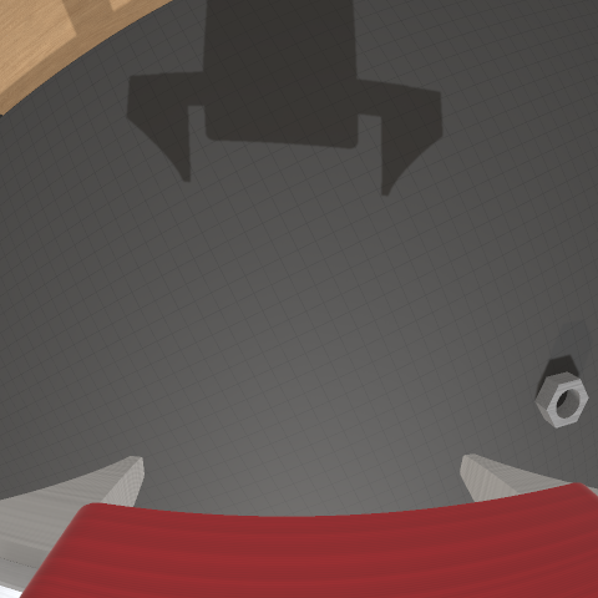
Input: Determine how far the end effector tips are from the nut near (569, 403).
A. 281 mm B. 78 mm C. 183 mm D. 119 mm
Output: C. 183 mm
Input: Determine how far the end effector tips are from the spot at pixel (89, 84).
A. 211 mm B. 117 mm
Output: A. 211 mm
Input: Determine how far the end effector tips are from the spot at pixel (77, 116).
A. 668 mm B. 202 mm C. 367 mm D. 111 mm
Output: B. 202 mm
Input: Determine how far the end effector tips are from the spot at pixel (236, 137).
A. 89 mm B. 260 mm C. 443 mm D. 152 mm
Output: D. 152 mm
